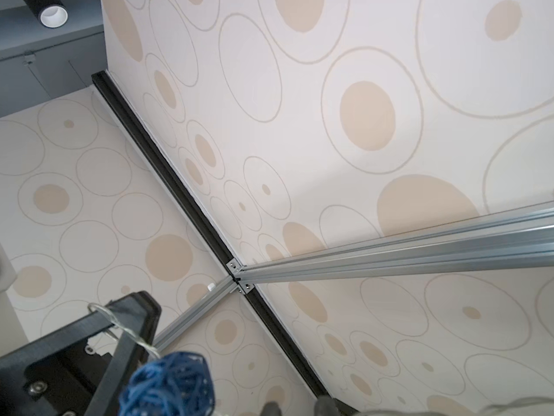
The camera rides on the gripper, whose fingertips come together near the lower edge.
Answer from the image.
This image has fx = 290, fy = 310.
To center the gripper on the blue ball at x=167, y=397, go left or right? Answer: left
